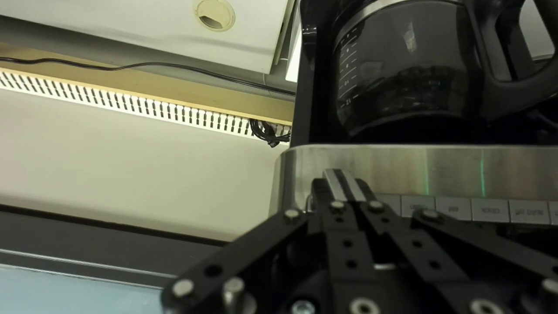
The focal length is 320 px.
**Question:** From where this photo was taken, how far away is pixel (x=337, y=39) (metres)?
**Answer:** About 0.300 m.

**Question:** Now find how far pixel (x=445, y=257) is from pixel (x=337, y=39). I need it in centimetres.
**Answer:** 25.0 cm

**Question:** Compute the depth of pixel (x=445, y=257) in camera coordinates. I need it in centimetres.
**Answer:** Roughly 9.3 cm from the viewpoint.

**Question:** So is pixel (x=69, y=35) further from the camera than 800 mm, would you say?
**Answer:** No.

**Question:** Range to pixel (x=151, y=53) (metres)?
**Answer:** It's about 0.605 m away.

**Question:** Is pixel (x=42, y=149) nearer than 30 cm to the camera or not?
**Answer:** No.

